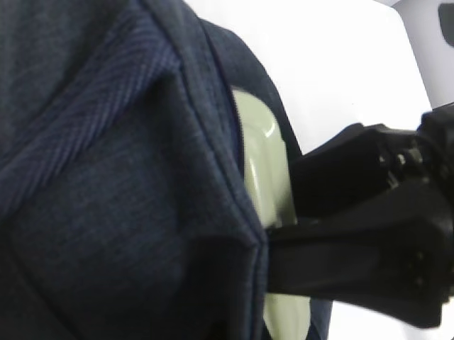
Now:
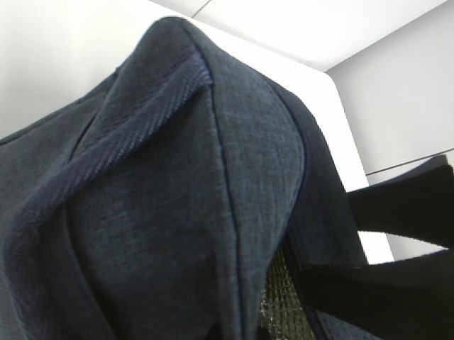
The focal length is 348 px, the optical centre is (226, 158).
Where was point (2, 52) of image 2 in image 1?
out of view
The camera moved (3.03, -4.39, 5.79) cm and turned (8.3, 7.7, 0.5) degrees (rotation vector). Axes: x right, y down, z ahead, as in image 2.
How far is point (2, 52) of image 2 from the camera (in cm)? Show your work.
In image 1: out of view, so can't triangulate
Depth by eye: about 32.0 cm
